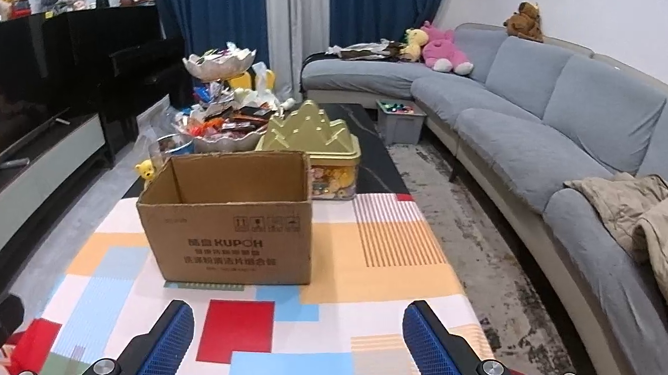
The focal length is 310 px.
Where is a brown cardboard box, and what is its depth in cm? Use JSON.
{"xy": [222, 218], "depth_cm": 37.8}
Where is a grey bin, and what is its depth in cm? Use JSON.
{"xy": [396, 127], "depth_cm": 176.6}
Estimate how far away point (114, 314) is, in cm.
39.9
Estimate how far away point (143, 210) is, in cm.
37.3
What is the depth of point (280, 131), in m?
0.588
